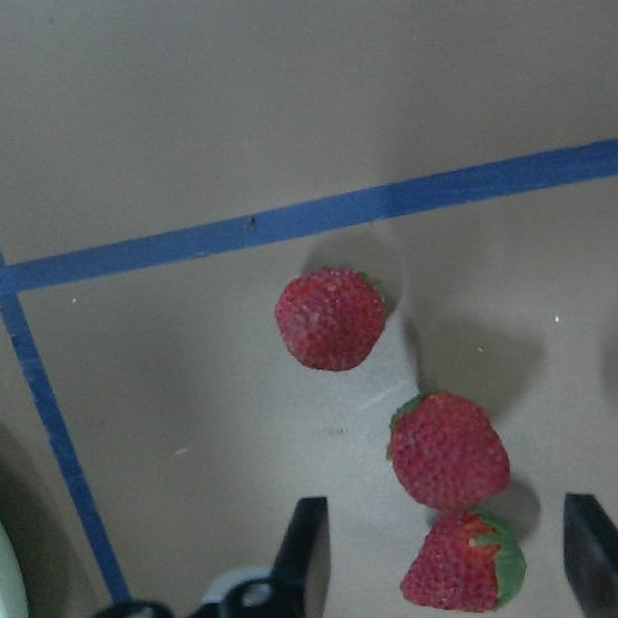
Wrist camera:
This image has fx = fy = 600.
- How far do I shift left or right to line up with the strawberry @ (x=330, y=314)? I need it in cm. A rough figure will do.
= left 3
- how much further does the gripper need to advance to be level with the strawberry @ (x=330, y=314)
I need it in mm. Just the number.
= 7
